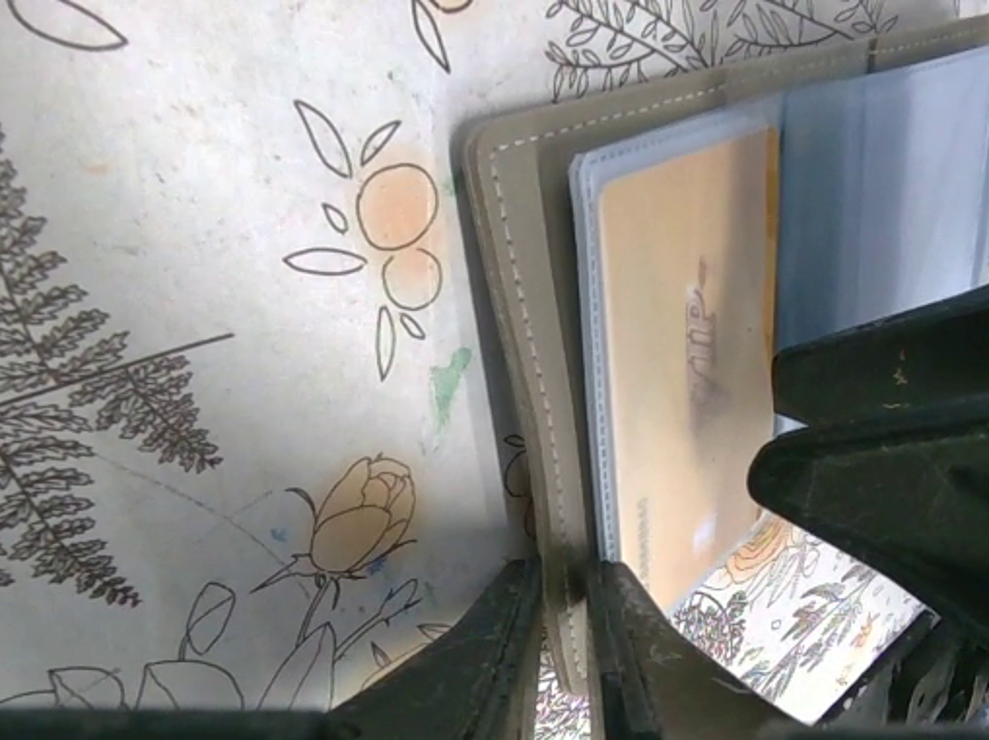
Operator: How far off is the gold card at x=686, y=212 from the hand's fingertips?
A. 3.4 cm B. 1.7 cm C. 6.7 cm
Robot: C. 6.7 cm
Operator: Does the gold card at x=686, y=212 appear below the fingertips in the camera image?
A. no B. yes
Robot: A. no
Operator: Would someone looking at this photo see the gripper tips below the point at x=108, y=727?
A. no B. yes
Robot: A. no
